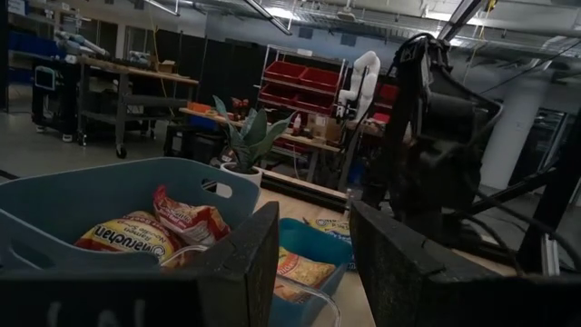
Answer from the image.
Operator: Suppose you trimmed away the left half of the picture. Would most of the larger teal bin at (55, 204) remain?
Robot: No
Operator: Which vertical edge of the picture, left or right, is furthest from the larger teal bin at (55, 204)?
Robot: Right
